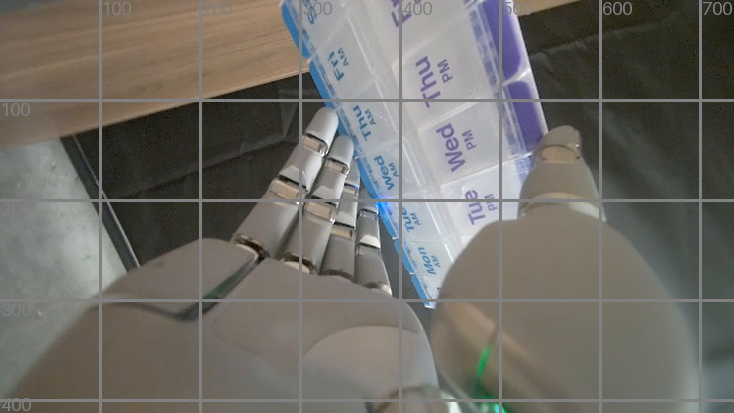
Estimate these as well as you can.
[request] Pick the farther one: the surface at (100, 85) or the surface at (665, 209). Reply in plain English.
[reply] Farther: the surface at (665, 209)
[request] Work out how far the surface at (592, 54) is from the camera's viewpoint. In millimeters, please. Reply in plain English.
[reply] 518 mm.
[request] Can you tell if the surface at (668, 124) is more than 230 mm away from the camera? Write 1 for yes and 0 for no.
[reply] 1
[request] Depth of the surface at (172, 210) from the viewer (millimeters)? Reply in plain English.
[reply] 480 mm.
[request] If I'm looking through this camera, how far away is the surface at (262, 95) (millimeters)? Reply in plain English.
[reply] It's about 465 mm away.
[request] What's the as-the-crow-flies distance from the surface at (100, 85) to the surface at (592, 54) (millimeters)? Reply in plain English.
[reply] Around 828 mm, point to point.
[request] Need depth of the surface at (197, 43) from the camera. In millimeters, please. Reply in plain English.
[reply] 297 mm.
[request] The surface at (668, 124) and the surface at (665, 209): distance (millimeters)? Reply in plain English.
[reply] About 172 mm.
